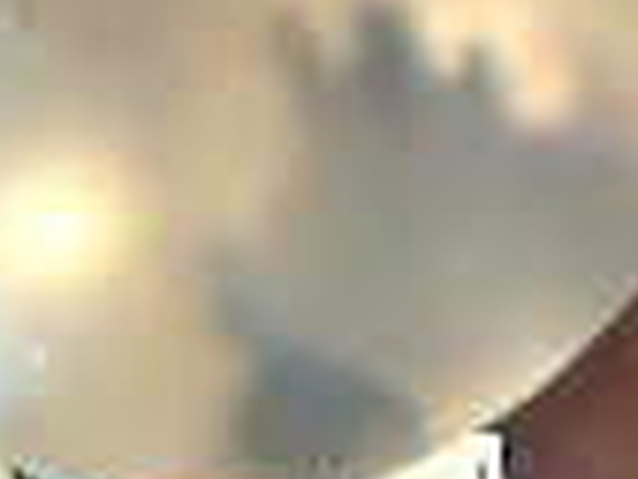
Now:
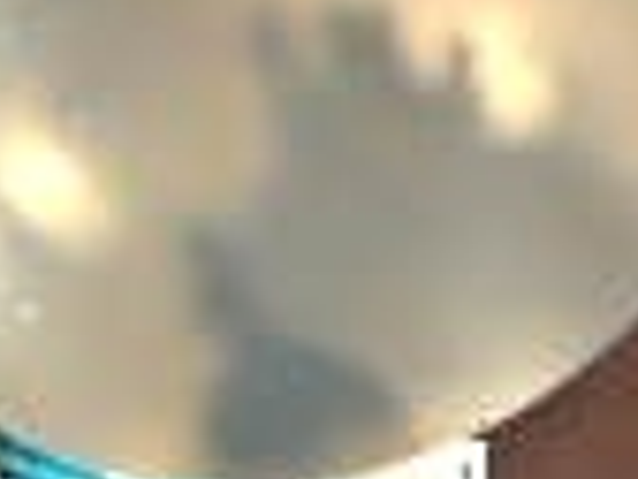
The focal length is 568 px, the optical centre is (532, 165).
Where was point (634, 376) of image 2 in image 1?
out of view
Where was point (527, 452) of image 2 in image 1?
[549, 441]
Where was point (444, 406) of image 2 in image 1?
[451, 404]
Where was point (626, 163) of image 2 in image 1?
[612, 146]
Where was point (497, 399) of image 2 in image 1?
[503, 391]
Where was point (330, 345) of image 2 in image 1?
[340, 355]
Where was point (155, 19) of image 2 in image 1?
[136, 54]
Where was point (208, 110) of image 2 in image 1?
[197, 138]
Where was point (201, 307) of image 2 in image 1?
[211, 331]
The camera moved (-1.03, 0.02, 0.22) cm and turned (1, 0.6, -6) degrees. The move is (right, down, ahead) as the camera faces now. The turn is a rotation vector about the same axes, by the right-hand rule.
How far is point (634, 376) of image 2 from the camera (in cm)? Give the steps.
Same point in image 1: out of view, so can't triangulate
Depth by eye ≈ 110.3 cm
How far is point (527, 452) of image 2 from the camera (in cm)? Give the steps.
Same point in image 1: (549, 441)
Lens distortion: too large to triangulate
Depth by eye ≈ 108.9 cm
